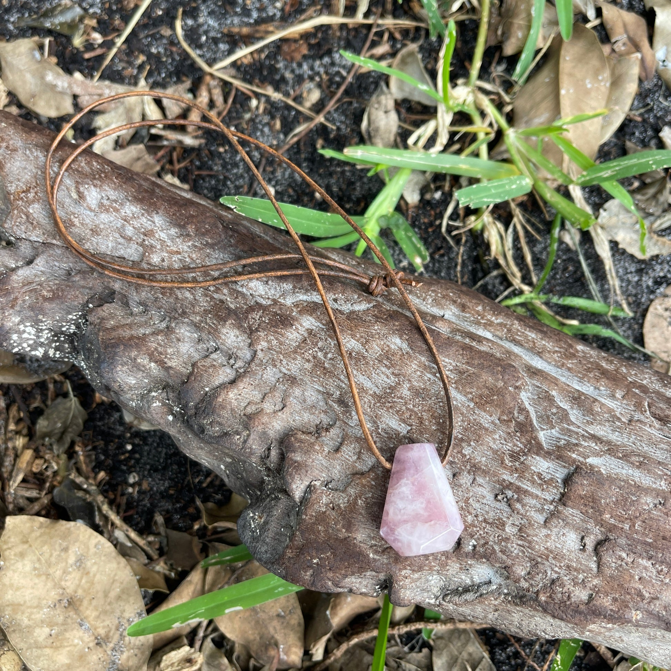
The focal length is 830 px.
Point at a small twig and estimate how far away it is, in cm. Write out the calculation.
Position in the image: (307, 28)
Endpoints: (212, 66), (425, 24)
Size in the image = √((425 − 212)² + (66 − 24)²) = 217 px
Actual size ≈ 8.2 cm
Depth = focal length × actual size ÷ size in the image = 830 × 8.2 ÷ 217 = 31.4 cm
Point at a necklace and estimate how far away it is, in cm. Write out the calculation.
Position in the image: (414, 463)
Endpoints: (109, 97), (461, 530)
Size in the image = √((461 − 109)² + (530 − 97)²) = 558 px
Actual size ≈ 15.6 cm
Depth = focal length × actual size ÷ size in the image = 830 × 15.6 ÷ 558 = 23.2 cm
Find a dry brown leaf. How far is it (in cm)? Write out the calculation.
Position in the image: (620, 92)
Endpoints: (602, 143), (631, 54)
Size in the image = √((631 − 602)² + (143 − 54)²) = 94 px
Actual size ≈ 3.6 cm
Depth = focal length × actual size ÷ size in the image = 830 × 3.6 ÷ 94 = 31.8 cm
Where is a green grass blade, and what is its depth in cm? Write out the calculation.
Position in the image: (216, 604)
Endpoints: (127, 631), (302, 588)
Size in the image = √((302 − 127)² + (631 − 588)²) = 180 px
Actual size ≈ 5.9 cm
Depth = focal length × actual size ÷ size in the image = 830 × 5.9 ÷ 180 = 27.2 cm
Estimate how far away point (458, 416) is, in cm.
24.4
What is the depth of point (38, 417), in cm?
30.4
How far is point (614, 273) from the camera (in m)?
0.328
